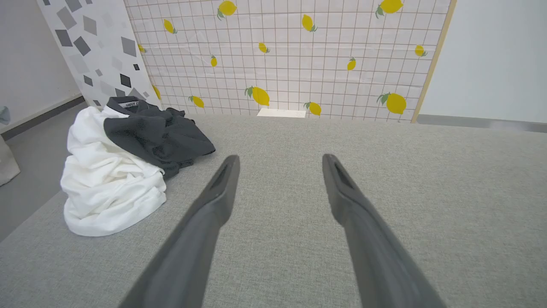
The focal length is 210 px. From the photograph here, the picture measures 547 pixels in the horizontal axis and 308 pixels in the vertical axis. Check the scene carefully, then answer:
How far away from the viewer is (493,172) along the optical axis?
0.961 ft

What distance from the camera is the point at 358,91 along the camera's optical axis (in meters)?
0.846

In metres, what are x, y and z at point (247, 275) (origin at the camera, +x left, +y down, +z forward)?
(0.024, 0.128, 0.207)

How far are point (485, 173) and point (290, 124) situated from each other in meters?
0.320

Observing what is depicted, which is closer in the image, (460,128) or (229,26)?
(460,128)

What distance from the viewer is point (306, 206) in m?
0.263

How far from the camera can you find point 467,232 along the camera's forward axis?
22.0cm

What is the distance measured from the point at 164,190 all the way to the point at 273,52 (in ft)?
2.317

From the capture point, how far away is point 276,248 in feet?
0.741

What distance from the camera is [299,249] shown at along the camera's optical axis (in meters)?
0.222

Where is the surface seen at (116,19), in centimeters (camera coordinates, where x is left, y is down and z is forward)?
(66.3, -54.0, 87.4)

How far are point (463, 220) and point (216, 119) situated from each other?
452 mm

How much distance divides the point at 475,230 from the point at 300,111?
777 millimetres

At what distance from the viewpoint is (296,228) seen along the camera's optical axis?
24.1cm

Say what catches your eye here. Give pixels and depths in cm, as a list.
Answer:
- garment (120, 166): 27.1 cm

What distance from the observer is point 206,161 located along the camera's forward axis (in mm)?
349

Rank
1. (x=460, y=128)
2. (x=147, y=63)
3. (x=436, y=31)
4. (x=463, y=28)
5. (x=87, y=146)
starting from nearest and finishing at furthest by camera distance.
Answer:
(x=87, y=146) → (x=460, y=128) → (x=436, y=31) → (x=463, y=28) → (x=147, y=63)

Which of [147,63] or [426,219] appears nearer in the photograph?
[426,219]
